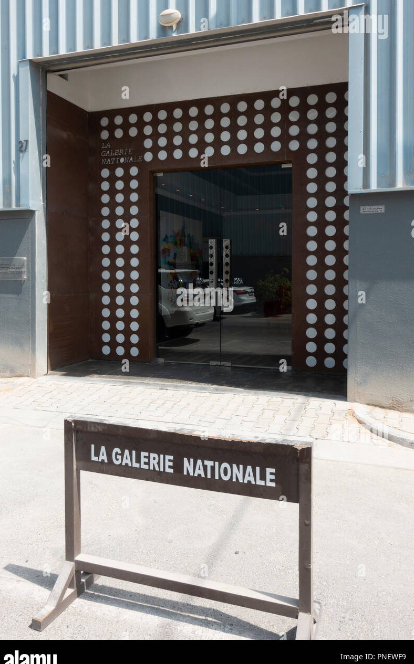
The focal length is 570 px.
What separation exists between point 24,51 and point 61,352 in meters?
4.90

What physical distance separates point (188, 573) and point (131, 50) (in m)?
7.40

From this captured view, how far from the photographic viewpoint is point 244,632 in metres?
2.91

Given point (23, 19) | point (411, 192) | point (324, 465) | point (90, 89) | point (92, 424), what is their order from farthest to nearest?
point (90, 89) → point (23, 19) → point (411, 192) → point (324, 465) → point (92, 424)

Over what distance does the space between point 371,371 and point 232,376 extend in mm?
2677

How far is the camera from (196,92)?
995 cm

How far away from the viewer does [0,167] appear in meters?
9.02

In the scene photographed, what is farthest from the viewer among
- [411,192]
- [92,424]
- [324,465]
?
[411,192]

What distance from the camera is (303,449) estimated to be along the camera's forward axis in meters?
2.80

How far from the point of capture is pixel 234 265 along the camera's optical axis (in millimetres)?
10062

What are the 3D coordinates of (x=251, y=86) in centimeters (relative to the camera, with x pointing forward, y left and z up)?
(960, -75, 414)

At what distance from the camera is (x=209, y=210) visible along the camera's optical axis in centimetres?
1017

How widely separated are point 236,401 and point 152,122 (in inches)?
222

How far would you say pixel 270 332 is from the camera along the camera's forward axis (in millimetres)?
9967

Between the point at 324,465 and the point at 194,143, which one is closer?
the point at 324,465

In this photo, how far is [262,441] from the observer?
286cm

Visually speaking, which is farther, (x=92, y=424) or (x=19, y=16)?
(x=19, y=16)

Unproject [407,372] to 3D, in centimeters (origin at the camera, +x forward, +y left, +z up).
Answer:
(704, -245, -50)

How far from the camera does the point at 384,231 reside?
705cm

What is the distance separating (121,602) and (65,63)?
8140mm

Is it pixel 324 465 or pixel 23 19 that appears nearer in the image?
pixel 324 465

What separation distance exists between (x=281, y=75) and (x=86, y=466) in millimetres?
8140

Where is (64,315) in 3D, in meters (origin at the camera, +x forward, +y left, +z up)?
(10.09, 2.51, 0.29)
